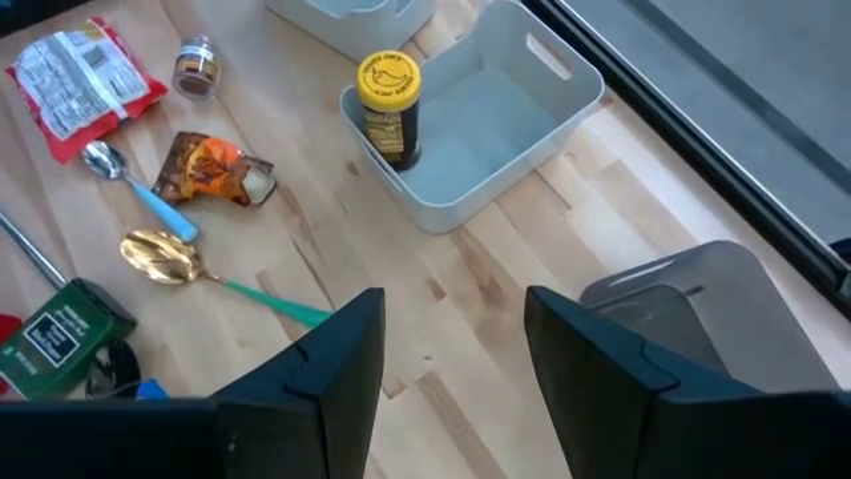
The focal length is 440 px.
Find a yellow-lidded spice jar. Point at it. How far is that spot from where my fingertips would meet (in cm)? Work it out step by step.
Where the fingertips would meet: at (465, 310), depth ≈ 10.9 cm
Yellow-lidded spice jar: at (388, 72), depth ≈ 32.6 cm
Ahead = object depth - fingertip depth = 32.6 - 10.9 = 21.7 cm
Right of the fingertips ≈ -3.6 cm
Down from the fingertips ≈ -14.2 cm
Total distance = √(ahead² + right² + down²) = √(21.7² + (-3.6)² + (-14.2)²) = 26.2 cm
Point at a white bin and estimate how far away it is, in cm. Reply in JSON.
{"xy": [507, 100], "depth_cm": 44.8}
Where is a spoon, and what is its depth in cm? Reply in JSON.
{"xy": [101, 157], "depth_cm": 41.1}
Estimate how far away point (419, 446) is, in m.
0.336
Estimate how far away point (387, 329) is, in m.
0.369
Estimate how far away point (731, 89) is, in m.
1.549
